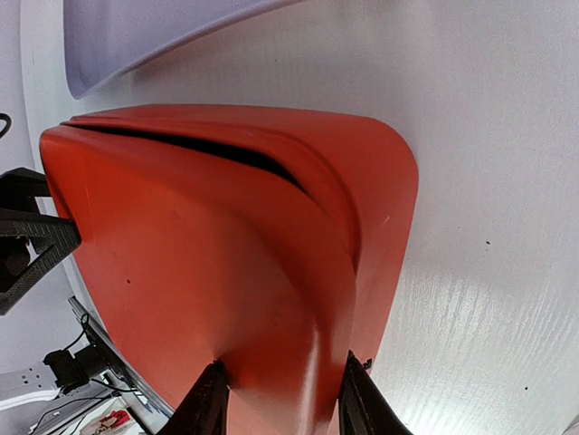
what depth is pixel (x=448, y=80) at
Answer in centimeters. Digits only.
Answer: 8.0
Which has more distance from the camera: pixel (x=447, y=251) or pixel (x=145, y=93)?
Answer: pixel (x=145, y=93)
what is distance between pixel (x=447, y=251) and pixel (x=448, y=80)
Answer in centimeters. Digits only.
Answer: 5.8
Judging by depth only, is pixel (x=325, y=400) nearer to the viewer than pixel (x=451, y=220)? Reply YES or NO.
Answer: YES
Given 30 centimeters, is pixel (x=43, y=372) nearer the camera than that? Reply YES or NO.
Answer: NO
